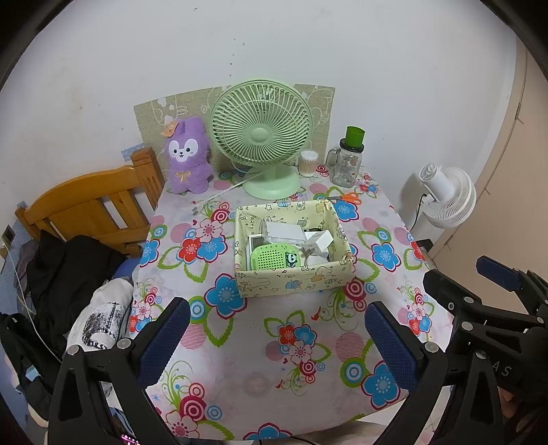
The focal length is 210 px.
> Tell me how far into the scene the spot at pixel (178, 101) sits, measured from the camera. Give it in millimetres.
447 millimetres
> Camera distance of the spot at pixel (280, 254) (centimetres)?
38.8 centimetres
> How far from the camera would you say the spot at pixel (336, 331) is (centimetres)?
34.7 centimetres
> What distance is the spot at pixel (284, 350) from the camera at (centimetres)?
32.6 centimetres
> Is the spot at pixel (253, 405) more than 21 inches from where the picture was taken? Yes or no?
No
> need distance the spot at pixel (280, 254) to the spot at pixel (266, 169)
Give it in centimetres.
28.4 centimetres
